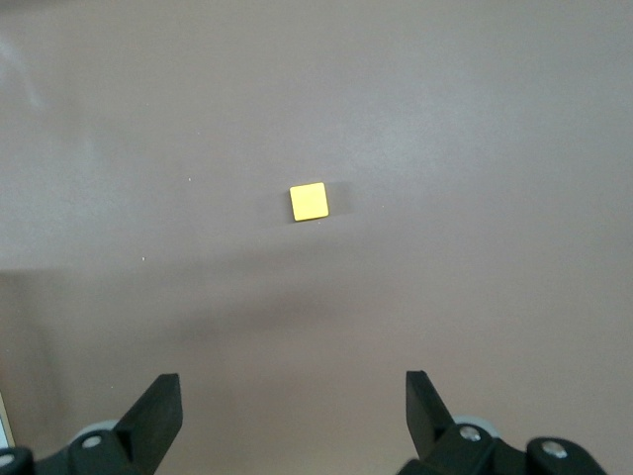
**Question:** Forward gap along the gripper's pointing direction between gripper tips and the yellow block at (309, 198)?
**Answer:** Approx. 41.0 cm.

